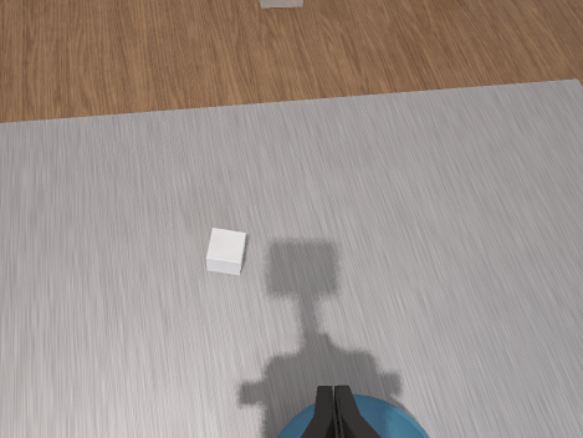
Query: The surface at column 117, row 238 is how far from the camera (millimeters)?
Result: Roughly 333 mm.
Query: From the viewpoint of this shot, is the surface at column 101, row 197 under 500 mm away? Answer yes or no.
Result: Yes.
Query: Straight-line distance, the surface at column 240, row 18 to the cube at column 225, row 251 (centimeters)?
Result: Roughly 173.4 cm.
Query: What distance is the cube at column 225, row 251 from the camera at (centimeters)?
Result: Roughly 31.3 cm.
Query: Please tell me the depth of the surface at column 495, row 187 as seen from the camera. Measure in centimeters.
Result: Roughly 40.3 cm.
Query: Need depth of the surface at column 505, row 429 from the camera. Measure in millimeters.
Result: Roughly 303 mm.
